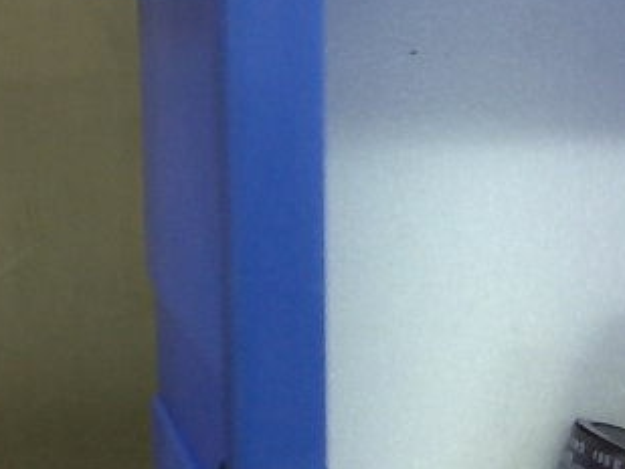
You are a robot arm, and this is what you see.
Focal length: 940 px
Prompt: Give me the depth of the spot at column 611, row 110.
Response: 25.1 cm.

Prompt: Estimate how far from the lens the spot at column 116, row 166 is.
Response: 32.0 cm.

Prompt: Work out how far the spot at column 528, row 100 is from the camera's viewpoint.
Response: 24.5 cm.

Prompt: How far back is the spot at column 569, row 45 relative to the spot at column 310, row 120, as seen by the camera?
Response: 14.6 cm.

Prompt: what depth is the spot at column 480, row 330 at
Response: 25.6 cm.

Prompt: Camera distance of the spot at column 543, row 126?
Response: 24.8 cm.

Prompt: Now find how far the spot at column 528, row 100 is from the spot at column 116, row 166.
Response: 14.5 cm.

